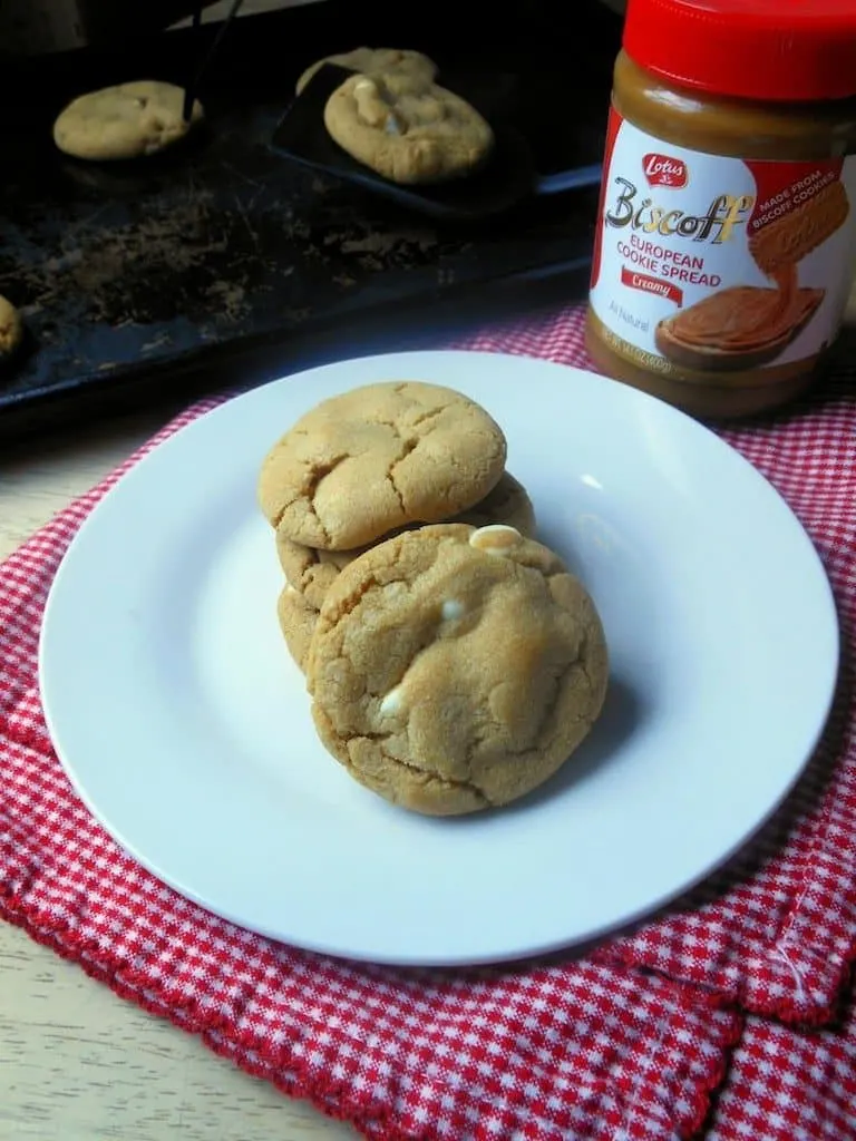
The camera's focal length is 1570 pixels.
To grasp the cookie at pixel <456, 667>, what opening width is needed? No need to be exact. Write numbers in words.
Seventy-two millimetres.

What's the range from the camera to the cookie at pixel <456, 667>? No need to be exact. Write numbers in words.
Three hundred seventy-one millimetres.

